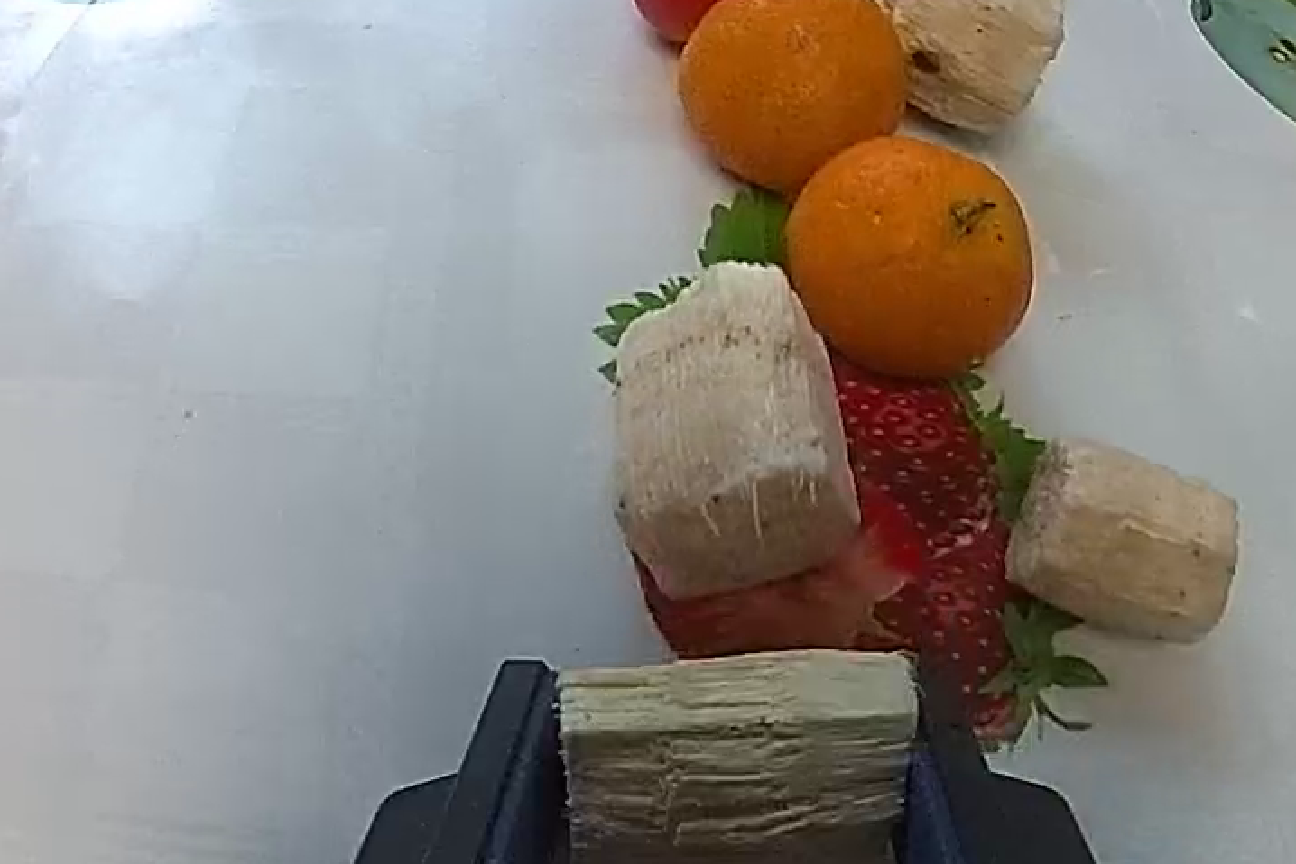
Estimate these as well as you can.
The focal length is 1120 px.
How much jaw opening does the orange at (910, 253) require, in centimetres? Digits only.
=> 3.4
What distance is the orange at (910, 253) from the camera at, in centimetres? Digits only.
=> 14.5
